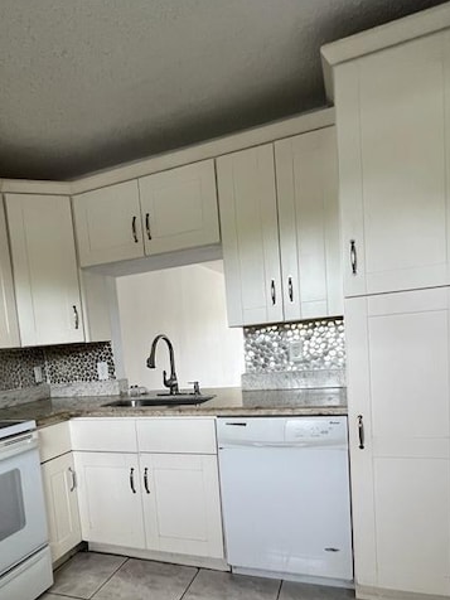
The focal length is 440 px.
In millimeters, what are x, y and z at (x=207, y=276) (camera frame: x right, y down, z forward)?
(-211, -193, 4740)

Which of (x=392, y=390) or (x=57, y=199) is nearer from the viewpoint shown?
(x=392, y=390)

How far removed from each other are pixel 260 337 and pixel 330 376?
46 centimetres

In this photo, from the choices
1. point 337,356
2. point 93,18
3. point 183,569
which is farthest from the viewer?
point 337,356

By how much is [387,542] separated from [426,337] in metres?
0.88

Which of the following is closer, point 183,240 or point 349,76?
point 349,76

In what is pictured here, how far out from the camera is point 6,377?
2.73m

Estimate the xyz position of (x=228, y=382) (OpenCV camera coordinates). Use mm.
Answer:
(28, 900, 4586)

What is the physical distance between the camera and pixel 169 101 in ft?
7.85

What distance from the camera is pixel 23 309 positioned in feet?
8.18

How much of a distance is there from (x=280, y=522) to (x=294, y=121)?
1.94 m

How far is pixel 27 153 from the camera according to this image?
105 inches

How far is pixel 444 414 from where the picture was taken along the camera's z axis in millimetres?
1795

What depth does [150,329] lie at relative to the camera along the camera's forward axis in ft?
14.6

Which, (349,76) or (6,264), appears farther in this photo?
(6,264)

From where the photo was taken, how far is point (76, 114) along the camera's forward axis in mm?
2350

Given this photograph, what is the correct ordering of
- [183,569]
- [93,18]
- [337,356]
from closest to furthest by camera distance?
[93,18] → [183,569] → [337,356]

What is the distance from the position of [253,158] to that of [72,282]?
125 cm

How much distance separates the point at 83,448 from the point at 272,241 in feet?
4.98

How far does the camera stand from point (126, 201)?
2.66 meters

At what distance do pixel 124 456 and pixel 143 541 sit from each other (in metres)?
0.49

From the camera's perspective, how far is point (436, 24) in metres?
1.91

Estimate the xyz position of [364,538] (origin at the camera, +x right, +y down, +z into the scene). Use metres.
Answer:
(0.61, 1.05, 1.84)
